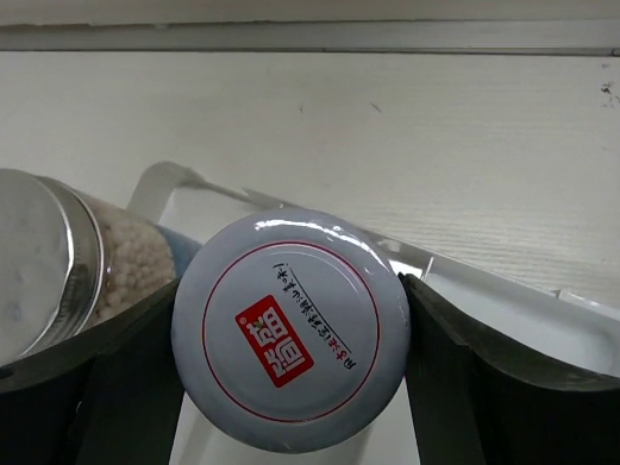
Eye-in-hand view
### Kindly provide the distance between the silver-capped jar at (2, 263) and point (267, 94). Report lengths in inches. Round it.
about 8 inches

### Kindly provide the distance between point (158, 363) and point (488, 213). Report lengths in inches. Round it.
about 8 inches

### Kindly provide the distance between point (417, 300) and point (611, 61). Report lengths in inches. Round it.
about 9 inches

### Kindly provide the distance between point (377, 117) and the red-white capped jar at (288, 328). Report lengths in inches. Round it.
about 8 inches

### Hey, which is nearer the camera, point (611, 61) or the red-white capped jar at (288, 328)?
the red-white capped jar at (288, 328)

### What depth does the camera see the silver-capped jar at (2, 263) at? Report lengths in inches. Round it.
about 5 inches

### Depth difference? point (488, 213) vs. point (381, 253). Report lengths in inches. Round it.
about 5 inches

